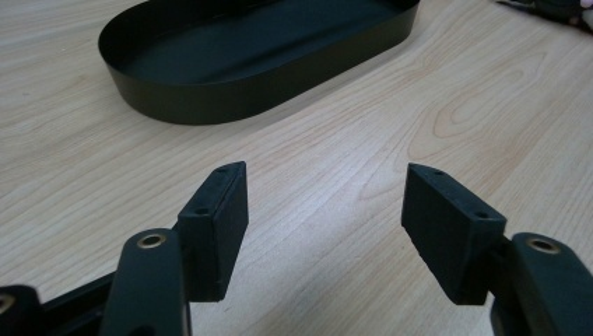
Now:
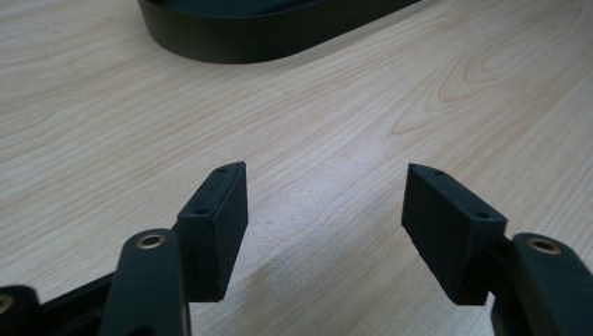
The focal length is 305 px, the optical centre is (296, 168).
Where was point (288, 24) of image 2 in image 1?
[256, 86]
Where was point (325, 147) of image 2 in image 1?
[291, 218]
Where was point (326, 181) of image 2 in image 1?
[291, 258]
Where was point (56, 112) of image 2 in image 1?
[16, 187]
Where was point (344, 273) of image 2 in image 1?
out of view
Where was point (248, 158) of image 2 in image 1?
hidden
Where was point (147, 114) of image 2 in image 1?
[111, 185]
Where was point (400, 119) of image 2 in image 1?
[368, 182]
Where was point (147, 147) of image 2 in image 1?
[108, 225]
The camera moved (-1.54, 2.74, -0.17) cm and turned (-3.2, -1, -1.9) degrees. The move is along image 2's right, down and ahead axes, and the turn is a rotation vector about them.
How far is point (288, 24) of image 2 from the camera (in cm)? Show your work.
Match in image 1: (256, 86)
Lens distortion: small
Without the rotation = (256, 86) rotated by (3.2, 1, 1.9) degrees = (264, 66)
Shift in y = 66 - 24 = 42 px
Pixels from centre = 66 - 168 = -102 px
Depth = (focal length · move down - pixels from centre · move ahead) / shift = (305 · 2.74 - (-102) · (-0.17)) / 42 = (835.7 - 17.34) / 42 = 818.36 / 42 = 19.5 cm
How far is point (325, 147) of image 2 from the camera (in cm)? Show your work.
Match in image 1: (291, 218)
Lens distortion: small
Without the rotation = (291, 218) rotated by (3.2, 1, 1.9) degrees = (295, 201)
Shift in y = 201 - 147 = 54 px
Pixels from centre = 201 - 168 = 33 px
Depth = (focal length · move down - pixels from centre · move ahead) / shift = (305 · 2.74 - 33 · (-0.17)) / 54 = (835.7 - (-5.61)) / 54 = 841.31 / 54 = 15.6 cm
